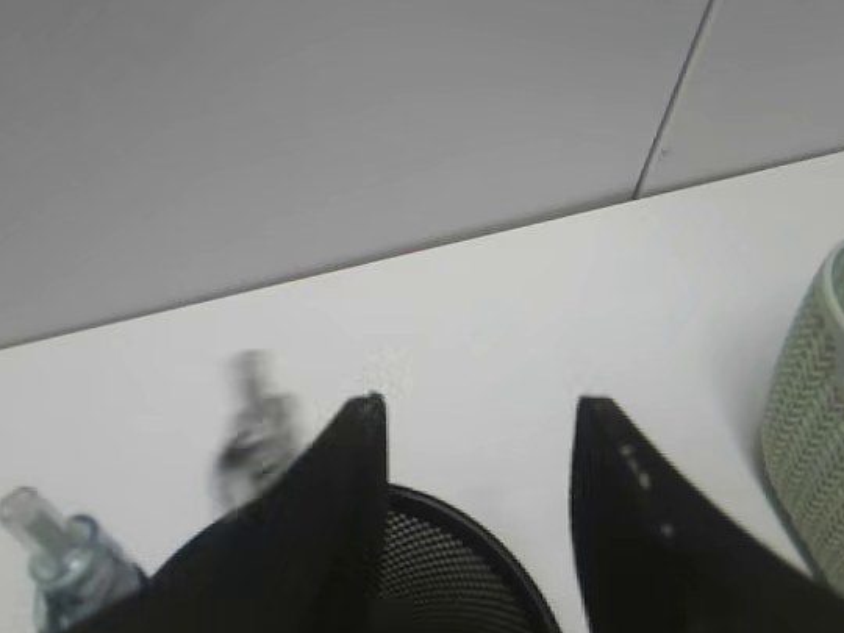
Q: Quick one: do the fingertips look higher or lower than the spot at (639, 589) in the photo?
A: higher
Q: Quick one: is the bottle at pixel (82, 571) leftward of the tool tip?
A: yep
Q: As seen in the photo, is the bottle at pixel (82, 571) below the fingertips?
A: yep
